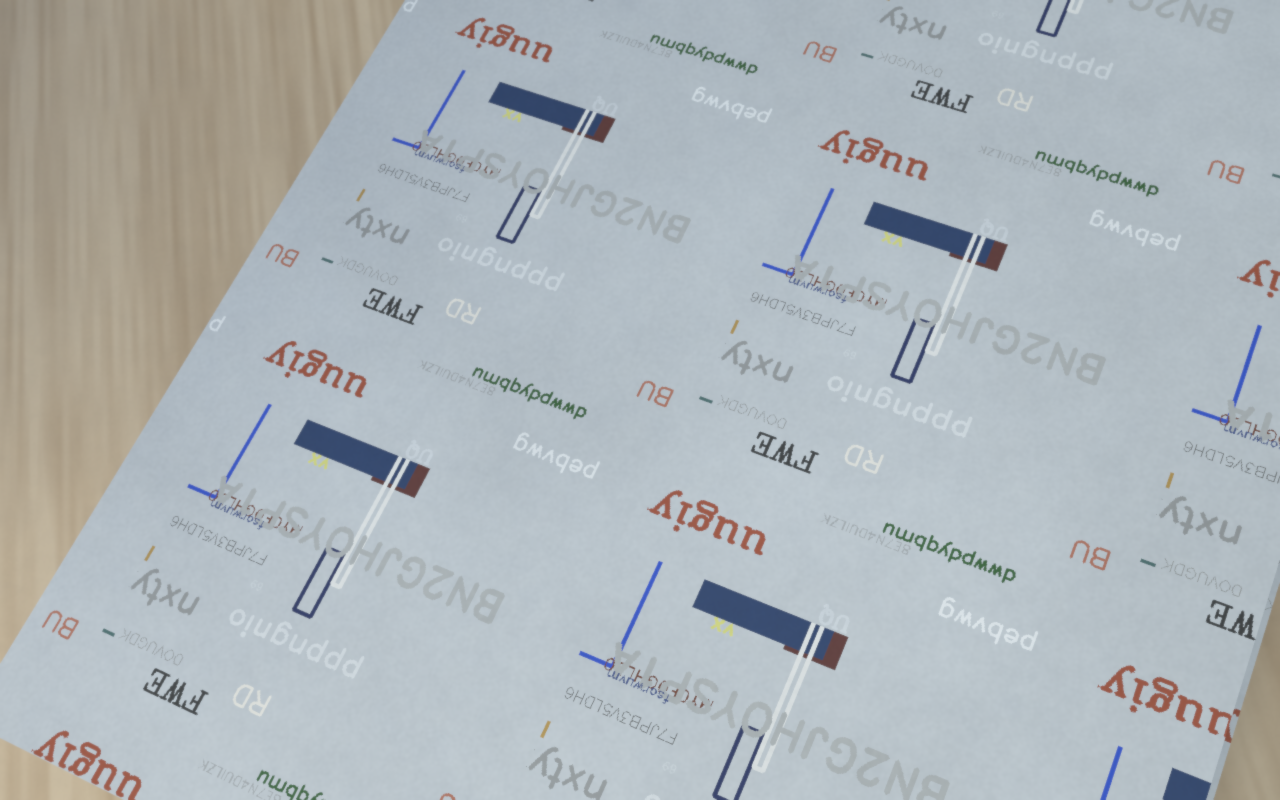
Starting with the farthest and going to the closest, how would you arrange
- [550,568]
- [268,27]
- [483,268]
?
1. [268,27]
2. [483,268]
3. [550,568]

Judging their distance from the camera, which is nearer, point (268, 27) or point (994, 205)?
point (994, 205)

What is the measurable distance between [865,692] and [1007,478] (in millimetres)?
38

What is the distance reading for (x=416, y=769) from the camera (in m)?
0.208

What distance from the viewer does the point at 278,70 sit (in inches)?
11.73

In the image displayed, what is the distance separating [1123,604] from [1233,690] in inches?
0.70

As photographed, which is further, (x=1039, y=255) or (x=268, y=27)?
(x=268, y=27)

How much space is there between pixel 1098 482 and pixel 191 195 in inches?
6.94

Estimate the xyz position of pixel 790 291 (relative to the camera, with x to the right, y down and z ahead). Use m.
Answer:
(0.023, -0.017, 0.232)

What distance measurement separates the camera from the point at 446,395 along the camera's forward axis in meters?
0.231

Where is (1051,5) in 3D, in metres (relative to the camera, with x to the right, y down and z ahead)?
(0.068, -0.065, 0.249)

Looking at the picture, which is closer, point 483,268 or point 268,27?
point 483,268

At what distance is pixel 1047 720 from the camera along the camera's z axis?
7.93 inches

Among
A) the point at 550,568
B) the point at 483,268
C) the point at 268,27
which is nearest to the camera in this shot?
the point at 550,568

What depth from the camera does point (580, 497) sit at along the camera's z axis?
0.729 feet

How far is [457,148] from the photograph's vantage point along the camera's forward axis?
250 mm

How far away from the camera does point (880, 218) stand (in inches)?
9.28

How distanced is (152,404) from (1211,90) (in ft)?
0.618

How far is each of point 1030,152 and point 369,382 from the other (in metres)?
0.110

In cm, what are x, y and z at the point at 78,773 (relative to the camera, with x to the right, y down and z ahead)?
(-8.0, 5.3, 21.3)

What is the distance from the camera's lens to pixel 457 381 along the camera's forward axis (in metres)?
0.232

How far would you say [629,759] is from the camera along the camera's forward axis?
0.674 ft

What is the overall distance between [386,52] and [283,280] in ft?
0.152
